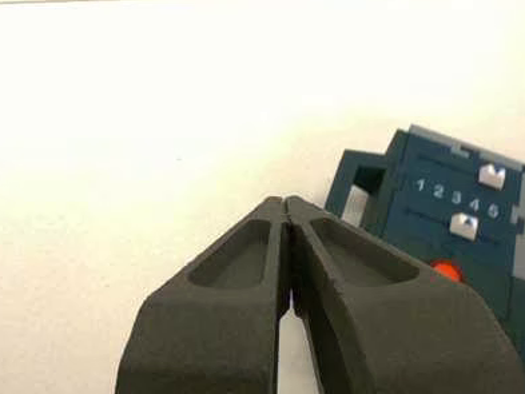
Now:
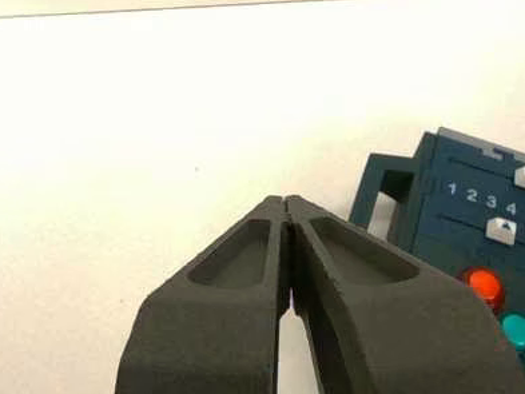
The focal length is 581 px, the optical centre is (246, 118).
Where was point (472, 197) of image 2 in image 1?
[438, 193]
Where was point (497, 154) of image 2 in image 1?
[464, 151]
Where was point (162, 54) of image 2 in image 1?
[146, 46]
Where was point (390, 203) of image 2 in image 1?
[363, 197]
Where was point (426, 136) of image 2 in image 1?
[398, 134]
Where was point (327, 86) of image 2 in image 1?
[306, 80]
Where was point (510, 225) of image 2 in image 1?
[473, 220]
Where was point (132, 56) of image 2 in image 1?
[117, 49]
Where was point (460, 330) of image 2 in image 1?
on the gripper
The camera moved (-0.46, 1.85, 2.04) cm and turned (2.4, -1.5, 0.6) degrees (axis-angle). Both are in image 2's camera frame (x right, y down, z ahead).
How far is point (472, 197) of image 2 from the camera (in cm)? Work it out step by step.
In image 1: (438, 193)
Lens distortion: small
With the camera's turn undone = (438, 193) rotated by (-2.4, 1.5, -0.6) degrees = (457, 217)
Disparity in y = 217 - 197 = 20 px
Pixels from centre = 217 - 118 = 99 px
Depth = (focal length * move down - pixels from centre * move ahead) / disparity = (581 * 1.85 - 99 * 2.04) / 20 = (1074.85 - 201.96) / 20 = 872.89 / 20 = 43.6 cm
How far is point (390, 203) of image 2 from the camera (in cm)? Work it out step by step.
In image 1: (363, 197)
Lens distortion: small
With the camera's turn undone = (363, 197) rotated by (-2.4, 1.5, -0.6) degrees = (381, 221)
Disparity in y = 221 - 203 = 18 px
Pixels from centre = 221 - 118 = 103 px
Depth = (focal length * move down - pixels from centre * move ahead) / disparity = (581 * 1.85 - 103 * 2.04) / 18 = (1074.85 - 210.12) / 18 = 864.73 / 18 = 48.0 cm
